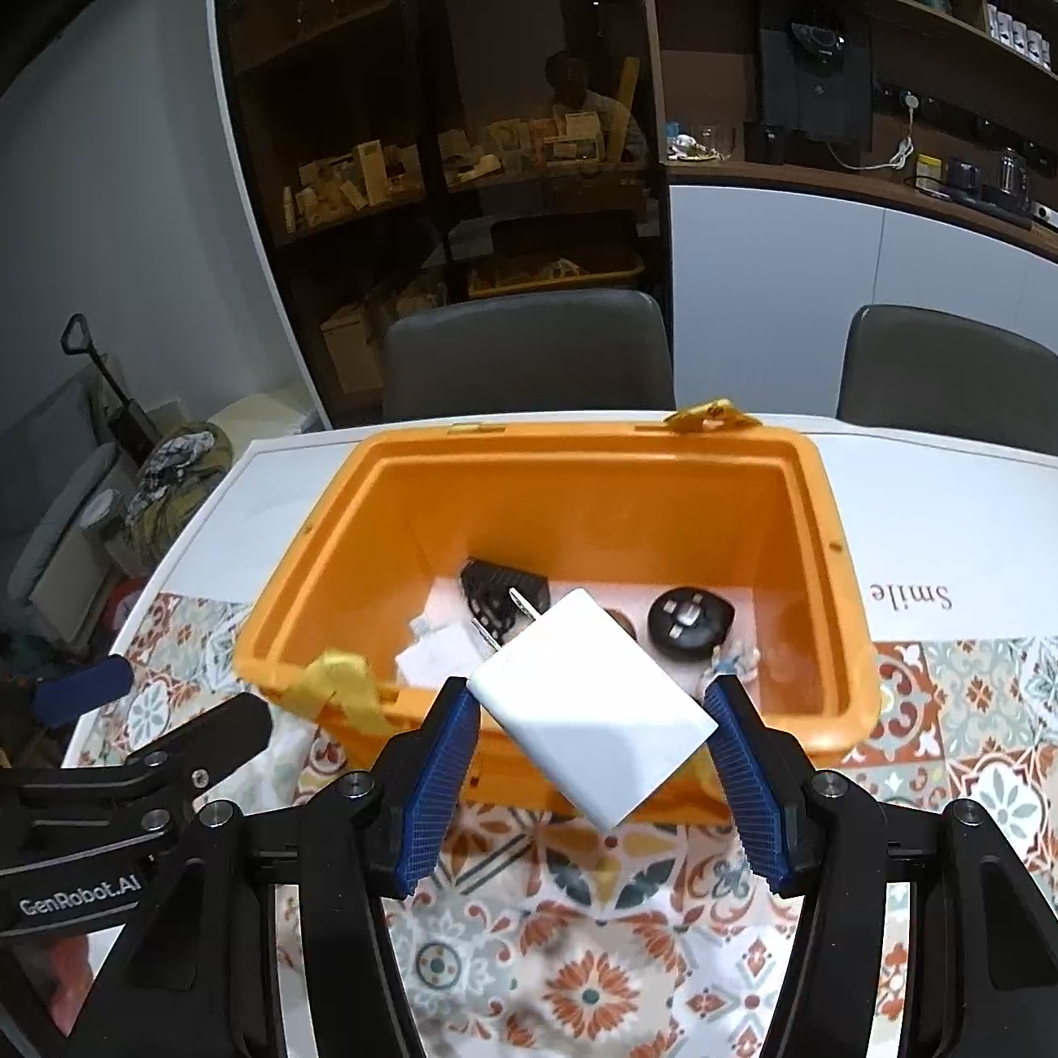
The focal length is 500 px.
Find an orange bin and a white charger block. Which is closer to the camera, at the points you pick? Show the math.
Orange bin: pixel (563, 501), depth: about 32.5 cm
White charger block: pixel (572, 688), depth: about 10.1 cm
Depths: 10.1 < 32.5
Closer: white charger block
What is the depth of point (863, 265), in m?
0.695
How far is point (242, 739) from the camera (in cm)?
10.9
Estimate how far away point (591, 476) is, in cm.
30.6
